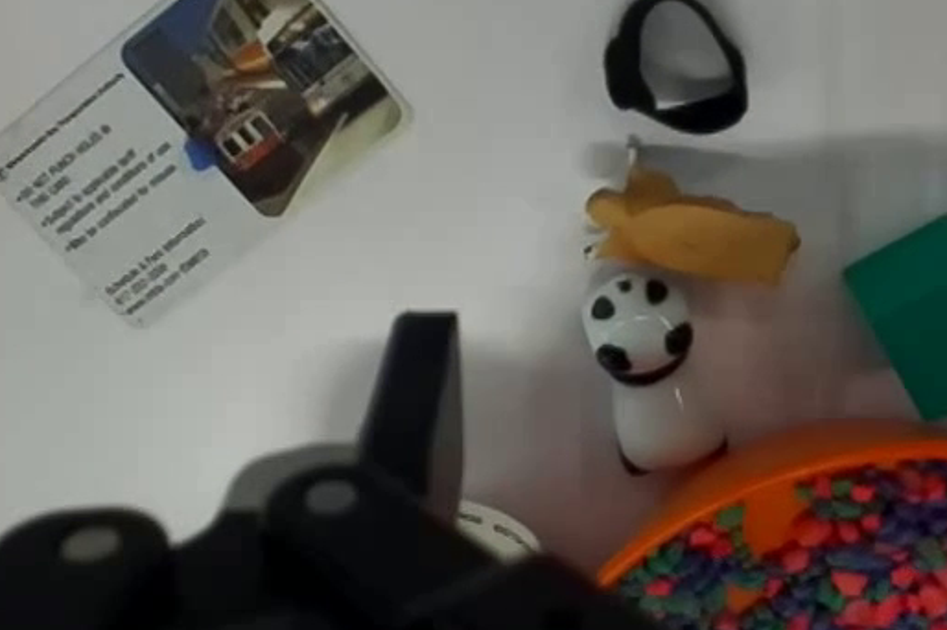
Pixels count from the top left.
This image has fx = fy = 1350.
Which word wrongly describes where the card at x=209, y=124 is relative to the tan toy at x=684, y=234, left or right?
right

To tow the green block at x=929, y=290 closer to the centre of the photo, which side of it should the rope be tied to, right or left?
left

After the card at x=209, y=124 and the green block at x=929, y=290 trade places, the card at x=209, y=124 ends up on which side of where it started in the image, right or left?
right

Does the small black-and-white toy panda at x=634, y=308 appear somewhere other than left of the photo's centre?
yes

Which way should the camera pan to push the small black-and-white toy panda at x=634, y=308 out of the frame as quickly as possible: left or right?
left

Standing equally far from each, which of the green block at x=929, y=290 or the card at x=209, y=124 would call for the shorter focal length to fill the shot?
the card

